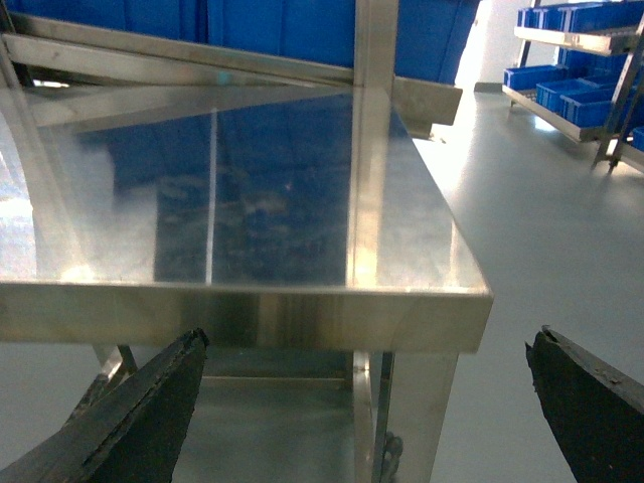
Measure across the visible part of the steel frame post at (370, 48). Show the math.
Physical size ≈ 6.6 cm
Endpoints: (354, 48), (395, 49)
Size in the image = √((395 − 354)² + (49 − 48)²) = 41 px
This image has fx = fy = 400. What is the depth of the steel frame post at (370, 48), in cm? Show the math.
Depth = focal length × physical size ÷ size in the image = 400 × 6.6 ÷ 41 = 64.4 cm
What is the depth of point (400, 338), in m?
0.20
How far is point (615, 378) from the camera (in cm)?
7.7
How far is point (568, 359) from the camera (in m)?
0.09
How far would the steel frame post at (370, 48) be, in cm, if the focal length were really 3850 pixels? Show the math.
Depth = focal length × physical size ÷ size in the image = 3850 × 6.6 ÷ 41 = 619.8 cm
